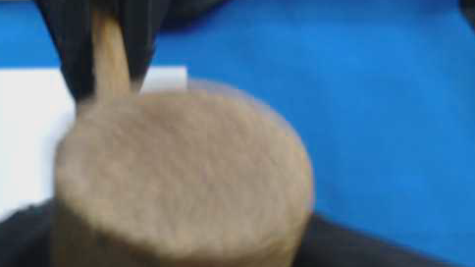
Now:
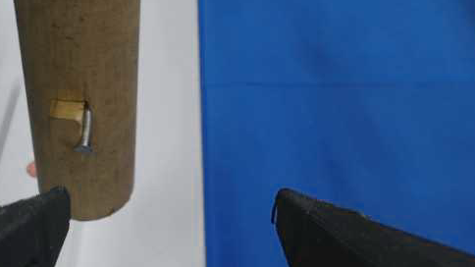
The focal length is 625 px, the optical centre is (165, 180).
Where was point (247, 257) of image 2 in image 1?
out of view
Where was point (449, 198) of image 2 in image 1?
out of view
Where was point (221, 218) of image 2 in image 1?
out of view
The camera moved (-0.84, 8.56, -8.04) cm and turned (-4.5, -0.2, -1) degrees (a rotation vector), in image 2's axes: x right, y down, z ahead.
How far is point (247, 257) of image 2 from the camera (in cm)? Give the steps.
Same point in image 1: out of view, so can't triangulate
Depth by eye ≈ 40.7 cm
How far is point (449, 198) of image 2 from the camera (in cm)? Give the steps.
Same point in image 1: out of view, so can't triangulate
Depth by eye ≈ 44.2 cm
